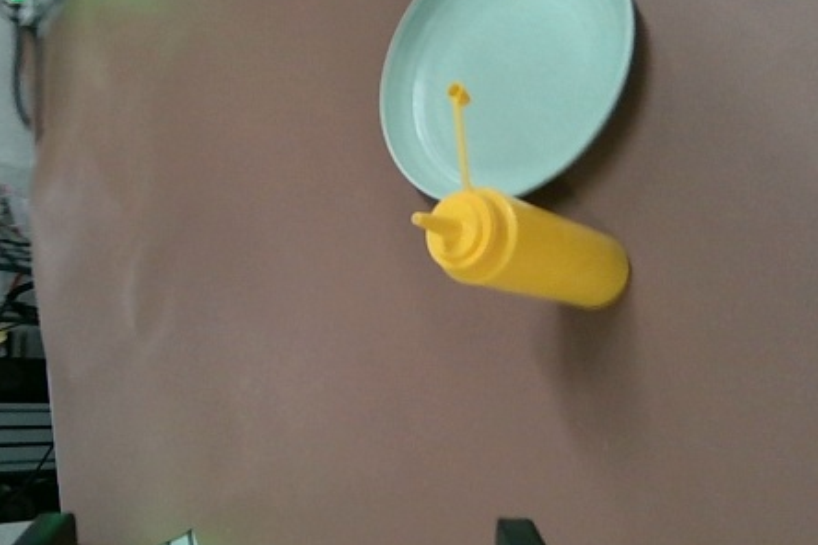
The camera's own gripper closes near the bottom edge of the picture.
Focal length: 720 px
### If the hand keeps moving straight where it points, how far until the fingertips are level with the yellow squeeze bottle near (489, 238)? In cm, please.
16.5 cm

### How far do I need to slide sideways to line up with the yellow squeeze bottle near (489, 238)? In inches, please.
Right by 3.1 in

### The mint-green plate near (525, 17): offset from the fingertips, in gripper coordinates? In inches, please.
Right by 5.7 in, up by 7.9 in and forward by 14.3 in

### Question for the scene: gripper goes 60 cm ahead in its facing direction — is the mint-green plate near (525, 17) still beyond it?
No

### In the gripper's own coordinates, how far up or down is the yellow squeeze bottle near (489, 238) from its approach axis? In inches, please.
Up by 2.3 in

